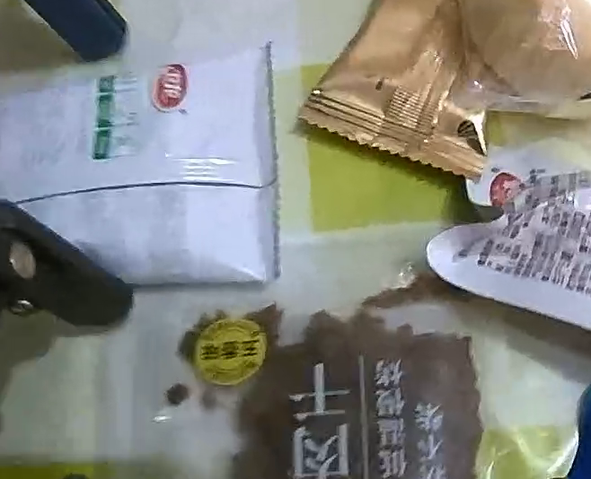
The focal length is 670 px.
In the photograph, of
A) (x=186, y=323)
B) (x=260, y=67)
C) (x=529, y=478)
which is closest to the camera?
(x=529, y=478)

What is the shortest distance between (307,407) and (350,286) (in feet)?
0.093

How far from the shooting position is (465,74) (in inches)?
5.87

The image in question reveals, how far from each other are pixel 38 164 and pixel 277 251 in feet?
0.237

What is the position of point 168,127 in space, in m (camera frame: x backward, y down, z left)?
(-0.172, -0.030, 0.033)

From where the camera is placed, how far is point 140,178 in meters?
0.166

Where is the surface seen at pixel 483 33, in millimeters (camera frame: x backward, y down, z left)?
(-138, -46, -40)

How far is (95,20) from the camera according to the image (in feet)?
0.575

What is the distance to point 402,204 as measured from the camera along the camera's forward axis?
0.154m

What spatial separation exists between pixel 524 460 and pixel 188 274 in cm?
8.5

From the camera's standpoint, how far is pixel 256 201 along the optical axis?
15.9 centimetres

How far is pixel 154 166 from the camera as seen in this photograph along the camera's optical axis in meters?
0.167

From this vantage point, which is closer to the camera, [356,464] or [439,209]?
[356,464]

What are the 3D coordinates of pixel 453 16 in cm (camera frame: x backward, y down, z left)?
(-16.2, -5.8, -3.9)

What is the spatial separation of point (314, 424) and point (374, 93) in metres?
0.078

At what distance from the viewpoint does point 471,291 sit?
14.2cm

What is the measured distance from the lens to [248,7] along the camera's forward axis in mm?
188

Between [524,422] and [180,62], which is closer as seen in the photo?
[524,422]

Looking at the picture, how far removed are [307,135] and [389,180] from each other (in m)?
0.024

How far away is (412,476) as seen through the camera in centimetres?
12.8

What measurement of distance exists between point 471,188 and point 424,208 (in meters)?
0.012

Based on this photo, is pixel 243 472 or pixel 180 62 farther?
pixel 180 62

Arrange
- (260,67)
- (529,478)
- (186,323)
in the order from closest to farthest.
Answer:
1. (529,478)
2. (186,323)
3. (260,67)
